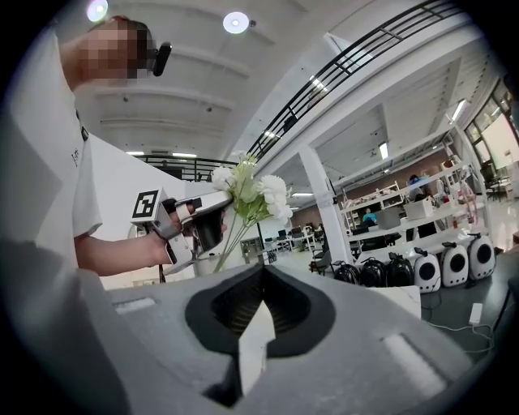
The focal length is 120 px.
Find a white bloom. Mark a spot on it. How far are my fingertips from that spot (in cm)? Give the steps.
Where the fingertips would meet: at (253, 262), depth ~ 10.7 cm
White bloom: at (222, 175), depth ~ 24.2 cm
Ahead = object depth - fingertip depth = 24.2 - 10.7 = 13.5 cm
Right of the fingertips ~ -7.2 cm
Down from the fingertips ~ -11.4 cm
Straight-line distance = sqrt(ahead**2 + right**2 + down**2) = sqrt(13.5**2 + (-7.2)**2 + (-11.4)**2) = 19.1 cm
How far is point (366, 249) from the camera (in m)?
1.785
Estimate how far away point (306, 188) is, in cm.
494.9
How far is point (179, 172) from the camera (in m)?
3.223
